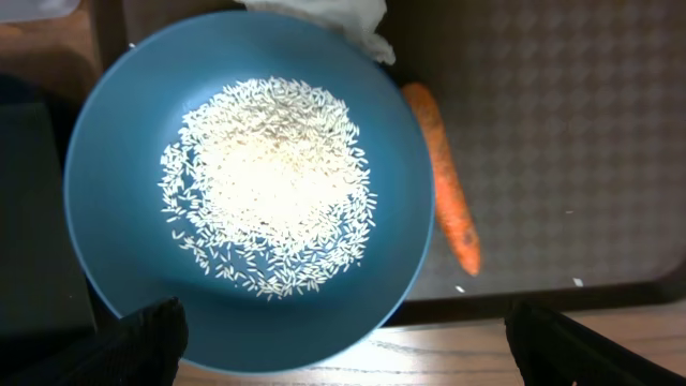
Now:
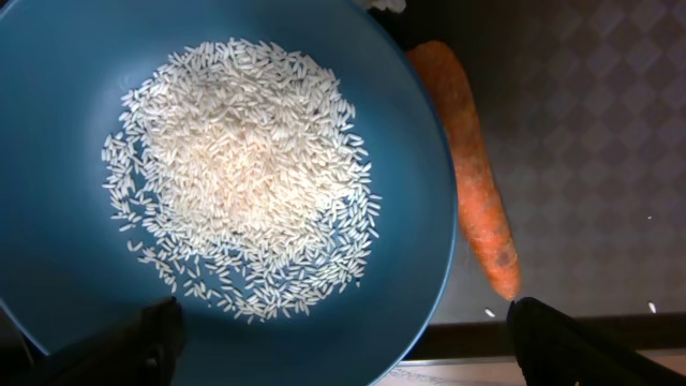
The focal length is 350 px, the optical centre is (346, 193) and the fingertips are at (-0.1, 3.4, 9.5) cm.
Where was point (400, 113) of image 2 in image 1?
[393, 129]
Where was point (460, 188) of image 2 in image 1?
[435, 184]
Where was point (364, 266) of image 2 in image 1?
[364, 249]
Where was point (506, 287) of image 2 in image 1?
[470, 263]
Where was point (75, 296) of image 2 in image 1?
[134, 271]
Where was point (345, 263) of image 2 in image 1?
[349, 247]
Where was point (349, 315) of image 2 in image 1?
[349, 291]
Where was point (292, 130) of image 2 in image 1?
[313, 142]
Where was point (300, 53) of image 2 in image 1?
[321, 88]
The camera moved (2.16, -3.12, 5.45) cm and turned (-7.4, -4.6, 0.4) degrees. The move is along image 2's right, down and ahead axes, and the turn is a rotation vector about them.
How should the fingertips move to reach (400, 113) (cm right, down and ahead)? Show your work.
In image 1: (393, 129)
Lens distortion: small
Corrected for the turn = (393, 129) rotated by (7.4, 4.6, -0.4) degrees = (423, 79)
Parallax in y = 79 - 113 = -34 px
Pixels from centre = 79 - 193 = -114 px
Depth = (focal length * move down - pixels from centre * move ahead) / parallax = (350 * (-3.12) - (-114) * 5.45) / (-34) = (-1092 - (-621.3)) / (-34) = -470.7 / (-34) = 13.8 cm
Right of the camera = (x - centre x) * depth / focal length = (400 - 346) * 13.8 / 350 = 2.1 cm
Down from the camera = (y - centre y) * depth / focal length = (113 - 193) * 13.8 / 350 = -3.2 cm
Offset = (right, down, depth) - fingertips = (2.1, -3.2, 13.8) - (-0.1, 3.4, 9.5) = (2.2, -6.6, 4.3) cm
Would closing now pinch that exact spot? no
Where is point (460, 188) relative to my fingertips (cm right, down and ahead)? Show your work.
In image 1: (435, 184)
Lens distortion: small
Corrected for the turn = (435, 184) rotated by (7.4, 4.6, -0.4) degrees = (467, 137)
Parallax in y = 137 - 188 = -51 px
Pixels from centre = 137 - 193 = -56 px
Depth = (focal length * move down - pixels from centre * move ahead) / parallax = (350 * (-3.12) - (-56) * 5.45) / (-51) = (-1092 - (-305.2)) / (-51) = -786.8 / (-51) = 15.4 cm
Right of the camera = (x - centre x) * depth / focal length = (460 - 346) * 15.4 / 350 = 5.0 cm
Down from the camera = (y - centre y) * depth / focal length = (188 - 193) * 15.4 / 350 = -0.2 cm
Offset = (right, down, depth) - fingertips = (5.0, -0.2, 15.4) - (-0.1, 3.4, 9.5) = (5.1, -3.6, 5.9) cm
Would closing now pinch that exact spot? no
